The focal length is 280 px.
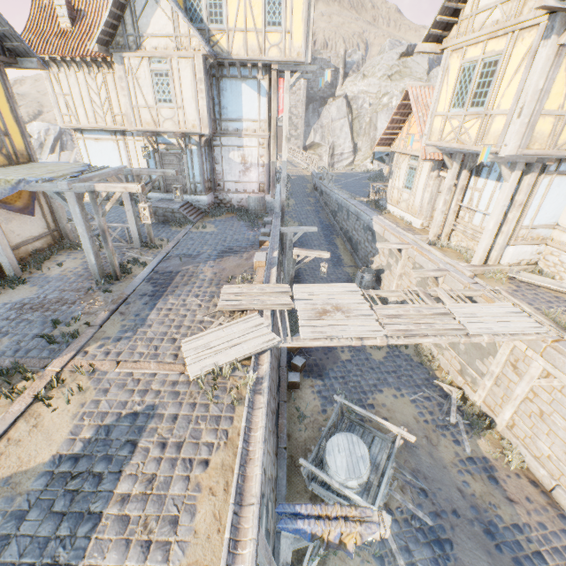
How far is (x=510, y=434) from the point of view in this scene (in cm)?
808

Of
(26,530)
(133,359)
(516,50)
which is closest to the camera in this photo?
(26,530)

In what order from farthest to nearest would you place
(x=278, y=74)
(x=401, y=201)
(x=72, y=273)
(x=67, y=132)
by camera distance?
(x=67, y=132), (x=401, y=201), (x=278, y=74), (x=72, y=273)

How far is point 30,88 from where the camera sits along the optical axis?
6750 cm

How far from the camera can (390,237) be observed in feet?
45.4

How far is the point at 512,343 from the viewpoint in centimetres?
788

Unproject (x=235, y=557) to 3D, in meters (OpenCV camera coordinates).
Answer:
(-0.57, 3.31, 3.41)

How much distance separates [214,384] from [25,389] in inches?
141

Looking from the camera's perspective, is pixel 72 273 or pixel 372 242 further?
pixel 372 242

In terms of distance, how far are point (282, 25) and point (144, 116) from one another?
7428 mm

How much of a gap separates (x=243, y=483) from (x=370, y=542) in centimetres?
242

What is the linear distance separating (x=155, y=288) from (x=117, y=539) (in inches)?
248

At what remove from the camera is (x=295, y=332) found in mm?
11828

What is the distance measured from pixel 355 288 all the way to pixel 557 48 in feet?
24.7

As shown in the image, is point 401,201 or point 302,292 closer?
point 302,292

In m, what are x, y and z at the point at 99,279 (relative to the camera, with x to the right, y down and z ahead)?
(-5.85, -0.10, 9.02)

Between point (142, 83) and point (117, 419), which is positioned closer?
point (117, 419)

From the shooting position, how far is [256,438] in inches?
185

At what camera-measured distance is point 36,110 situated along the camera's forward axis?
183ft

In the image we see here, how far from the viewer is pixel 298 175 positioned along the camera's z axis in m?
30.0

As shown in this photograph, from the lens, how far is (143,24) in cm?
1205

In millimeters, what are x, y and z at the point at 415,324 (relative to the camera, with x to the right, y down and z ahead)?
(3360, 1045, 7191)

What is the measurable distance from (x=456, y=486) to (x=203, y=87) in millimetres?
17022
